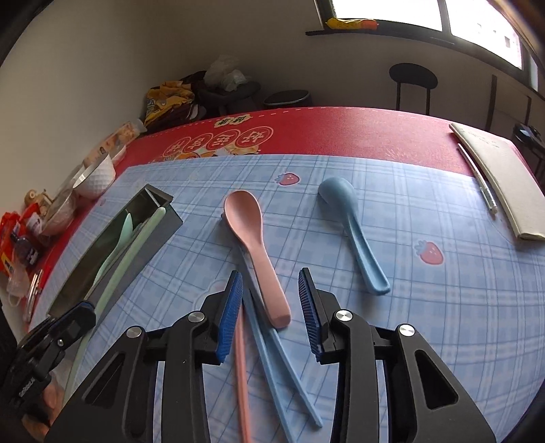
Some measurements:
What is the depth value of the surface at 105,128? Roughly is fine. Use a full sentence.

The z-distance from the camera to the surface at 105,128 is 0.67 metres.

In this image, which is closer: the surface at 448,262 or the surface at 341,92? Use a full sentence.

When the surface at 448,262 and the surface at 341,92 are compared by distance to the camera, the closer is the surface at 448,262.

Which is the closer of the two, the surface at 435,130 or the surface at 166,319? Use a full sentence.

Comparing how far the surface at 435,130 and the surface at 166,319 are from the camera, the nearer is the surface at 166,319.

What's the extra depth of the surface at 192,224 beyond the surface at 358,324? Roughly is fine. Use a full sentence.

The additional distance from the camera to the surface at 192,224, beyond the surface at 358,324, is 0.18 metres.

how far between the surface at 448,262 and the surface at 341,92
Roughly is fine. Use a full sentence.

In the real scene, the surface at 448,262 and the surface at 341,92 are separated by 1.07 metres, point to point.

